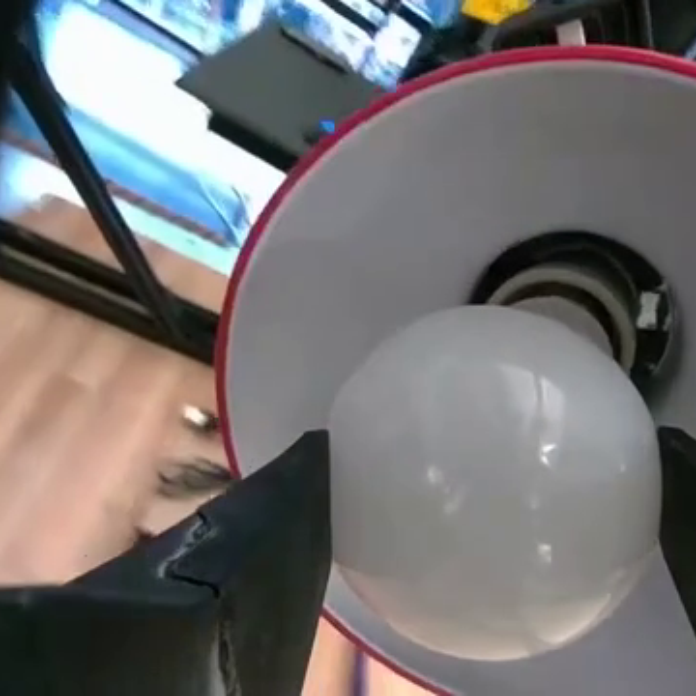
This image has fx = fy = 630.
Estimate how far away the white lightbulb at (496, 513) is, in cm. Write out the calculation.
Physical size: about 5.6 cm
Opposite edges: (490, 307), (501, 659)
Size in pixels = sqrt((501 - 490)^2 + (659 - 307)^2) = 352 px
Distance = focal length * physical size / size in pixels = 630 * 5.6 / 352 = 10.0 cm
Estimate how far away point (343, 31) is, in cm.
254.2
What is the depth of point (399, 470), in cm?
9.4
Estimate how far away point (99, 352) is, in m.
0.646
